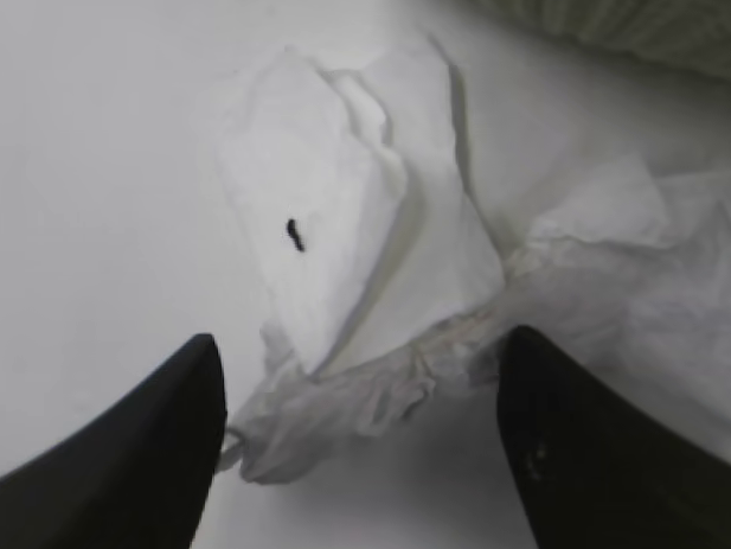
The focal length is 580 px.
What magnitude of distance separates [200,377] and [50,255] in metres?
0.062

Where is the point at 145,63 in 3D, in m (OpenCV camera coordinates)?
(-0.049, -0.047, 0.128)

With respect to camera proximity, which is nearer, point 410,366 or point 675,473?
point 675,473

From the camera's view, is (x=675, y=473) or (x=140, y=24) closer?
(x=675, y=473)

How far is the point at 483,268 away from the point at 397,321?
0.051ft

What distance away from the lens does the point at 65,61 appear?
13.3 cm

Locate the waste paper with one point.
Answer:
[342,231]

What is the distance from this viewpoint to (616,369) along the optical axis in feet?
0.357

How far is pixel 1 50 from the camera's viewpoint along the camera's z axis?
0.446 feet

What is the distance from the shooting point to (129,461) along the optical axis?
0.253 feet

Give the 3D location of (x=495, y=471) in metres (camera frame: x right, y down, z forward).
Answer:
(0.027, 0.041, 0.123)

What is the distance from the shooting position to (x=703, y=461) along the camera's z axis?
7.5cm

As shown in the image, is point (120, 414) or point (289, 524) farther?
point (289, 524)

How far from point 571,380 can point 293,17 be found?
0.089 metres

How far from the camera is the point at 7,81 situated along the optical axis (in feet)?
0.448

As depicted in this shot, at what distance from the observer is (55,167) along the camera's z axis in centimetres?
13.7

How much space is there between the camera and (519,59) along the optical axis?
11.0cm

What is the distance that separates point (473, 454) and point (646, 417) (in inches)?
1.76
